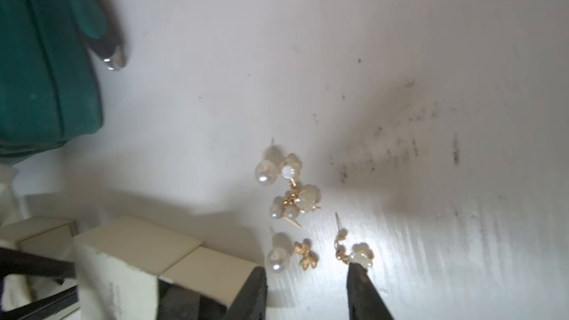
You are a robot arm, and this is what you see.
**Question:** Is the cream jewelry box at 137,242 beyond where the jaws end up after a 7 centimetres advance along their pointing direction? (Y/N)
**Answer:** N

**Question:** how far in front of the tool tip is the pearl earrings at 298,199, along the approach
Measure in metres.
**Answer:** 0.039 metres

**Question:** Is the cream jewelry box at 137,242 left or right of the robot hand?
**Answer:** Left

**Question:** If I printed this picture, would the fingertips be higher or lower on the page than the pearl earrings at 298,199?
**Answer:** Lower

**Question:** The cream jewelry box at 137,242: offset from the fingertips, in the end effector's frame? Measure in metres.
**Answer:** Left by 0.108 metres, down by 0.034 metres, forward by 0.050 metres

